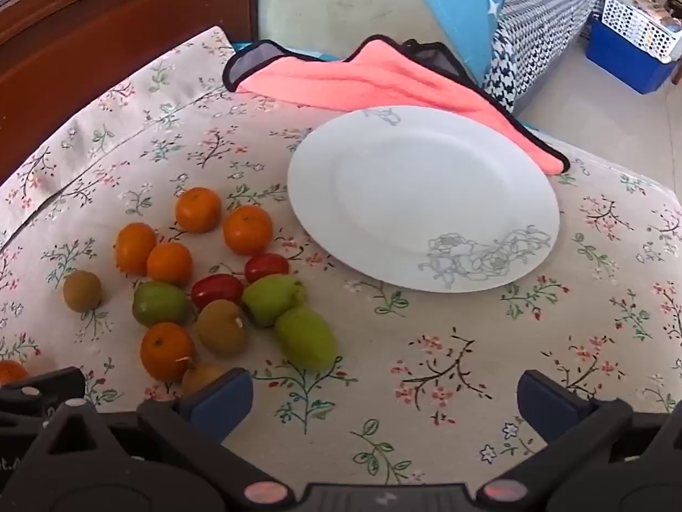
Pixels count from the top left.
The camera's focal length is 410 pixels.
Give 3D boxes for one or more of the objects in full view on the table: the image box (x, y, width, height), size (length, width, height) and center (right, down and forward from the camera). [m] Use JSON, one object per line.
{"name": "green fruit", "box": [196, 300, 52, 56], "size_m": [0.027, 0.026, 0.022], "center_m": [-0.065, 0.042, 0.215]}
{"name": "green fruit", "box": [132, 281, 58, 46], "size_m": [0.033, 0.021, 0.024], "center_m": [-0.105, 0.031, 0.222]}
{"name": "green fruit", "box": [274, 306, 63, 66], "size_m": [0.034, 0.025, 0.024], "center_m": [-0.018, 0.047, 0.212]}
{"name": "green fruit", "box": [63, 270, 39, 43], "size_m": [0.029, 0.021, 0.021], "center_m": [-0.168, 0.023, 0.228]}
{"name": "green fruit", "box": [242, 274, 64, 53], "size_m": [0.032, 0.023, 0.024], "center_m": [-0.037, 0.027, 0.227]}
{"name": "white plate", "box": [288, 106, 271, 186], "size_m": [0.199, 0.192, 0.016], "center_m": [0.065, -0.052, 0.298]}

